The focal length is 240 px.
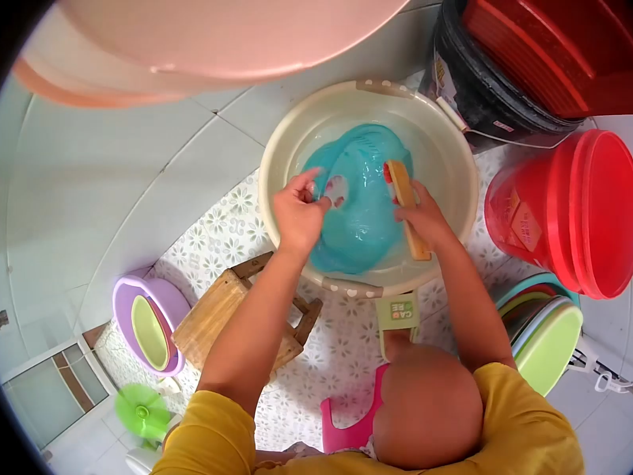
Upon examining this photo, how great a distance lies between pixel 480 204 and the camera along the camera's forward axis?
554mm

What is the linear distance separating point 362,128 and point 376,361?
24.29 inches

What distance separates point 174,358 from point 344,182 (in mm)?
718

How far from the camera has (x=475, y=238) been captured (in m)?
0.562

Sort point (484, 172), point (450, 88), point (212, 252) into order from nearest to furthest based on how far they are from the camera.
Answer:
point (450, 88) → point (484, 172) → point (212, 252)

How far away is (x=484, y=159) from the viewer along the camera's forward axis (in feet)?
1.737

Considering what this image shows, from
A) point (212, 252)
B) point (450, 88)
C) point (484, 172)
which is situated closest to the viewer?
point (450, 88)

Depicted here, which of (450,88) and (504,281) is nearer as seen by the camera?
(450,88)

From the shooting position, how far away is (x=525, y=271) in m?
0.513

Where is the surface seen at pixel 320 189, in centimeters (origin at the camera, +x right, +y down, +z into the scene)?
(0.5, -6.9, 35.0)

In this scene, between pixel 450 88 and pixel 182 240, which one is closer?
pixel 450 88

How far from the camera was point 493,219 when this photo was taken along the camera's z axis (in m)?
0.503

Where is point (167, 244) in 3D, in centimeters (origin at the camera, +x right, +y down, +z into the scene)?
(-50.6, 2.4, 71.1)

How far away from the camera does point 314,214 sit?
1.038ft

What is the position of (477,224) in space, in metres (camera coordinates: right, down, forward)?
(0.438, -0.036, 0.557)

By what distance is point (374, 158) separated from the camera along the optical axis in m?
0.518

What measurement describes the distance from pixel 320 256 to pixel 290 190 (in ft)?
0.409

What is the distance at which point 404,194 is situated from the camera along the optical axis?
1.367 ft

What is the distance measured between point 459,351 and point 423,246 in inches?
7.25

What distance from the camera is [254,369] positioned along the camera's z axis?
0.253 m

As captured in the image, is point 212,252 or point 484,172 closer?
point 484,172

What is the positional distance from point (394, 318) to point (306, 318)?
8.12 inches

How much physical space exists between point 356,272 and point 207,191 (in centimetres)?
50.0
